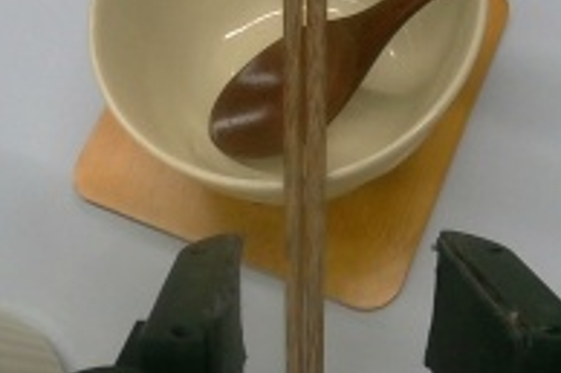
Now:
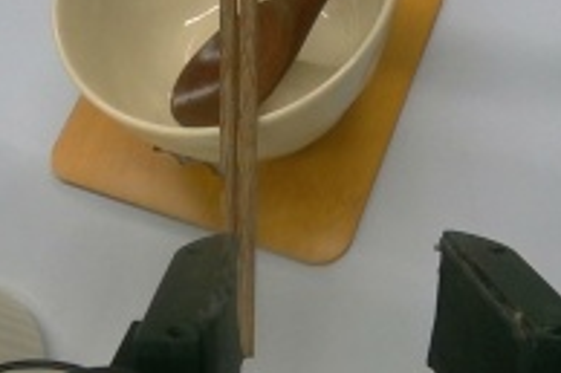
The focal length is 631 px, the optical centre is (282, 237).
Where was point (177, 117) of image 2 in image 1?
[216, 142]
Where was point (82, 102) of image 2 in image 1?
[107, 116]
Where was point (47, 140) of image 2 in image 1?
[69, 153]
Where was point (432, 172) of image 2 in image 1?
[490, 213]
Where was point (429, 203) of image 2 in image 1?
hidden
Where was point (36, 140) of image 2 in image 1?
[56, 153]
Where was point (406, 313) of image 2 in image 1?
hidden
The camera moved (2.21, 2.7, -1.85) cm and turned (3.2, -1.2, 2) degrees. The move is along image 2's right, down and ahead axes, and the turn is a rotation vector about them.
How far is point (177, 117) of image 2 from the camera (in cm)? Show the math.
Match in image 1: (216, 142)
Lens distortion: small
Corrected for the turn = (216, 142) rotated by (-3.2, 1.2, -2) degrees = (227, 180)
Disparity in y = 180 − 117 = 63 px
Pixels from centre = 180 − 237 = -57 px
Depth = (focal length × move down − pixels from centre × move ahead) / disparity = (631 × 2.7 − (-57) × (-1.85)) / 63 = (1703.7 − 105.45) / 63 = 1598.25 / 63 = 25.4 cm
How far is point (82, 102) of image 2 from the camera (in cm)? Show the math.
Match in image 1: (107, 116)
Lens distortion: small
Corrected for the turn = (107, 116) rotated by (-3.2, 1.2, -2) degrees = (119, 159)
Disparity in y = 159 − 102 = 57 px
Pixels from centre = 159 − 237 = -78 px
Depth = (focal length × move down − pixels from centre × move ahead) / disparity = (631 × 2.7 − (-78) × (-1.85)) / 57 = (1703.7 − 144.3) / 57 = 1559.4 / 57 = 27.4 cm
